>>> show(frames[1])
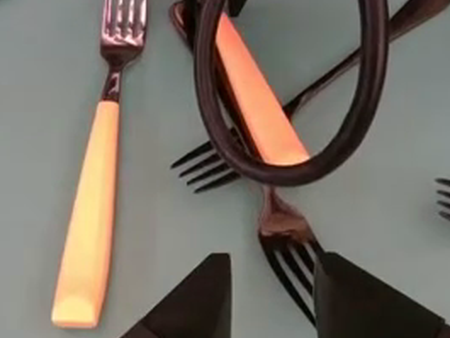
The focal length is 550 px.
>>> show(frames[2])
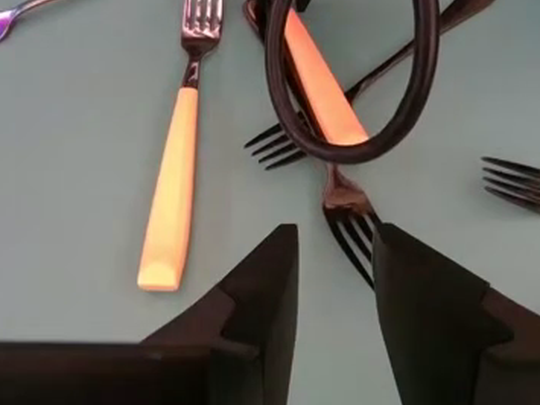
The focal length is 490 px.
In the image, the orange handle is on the left.
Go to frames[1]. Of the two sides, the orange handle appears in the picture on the left.
